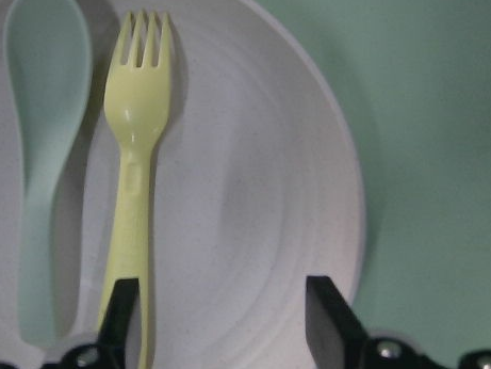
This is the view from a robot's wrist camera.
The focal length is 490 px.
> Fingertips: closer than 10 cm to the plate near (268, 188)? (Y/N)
Y
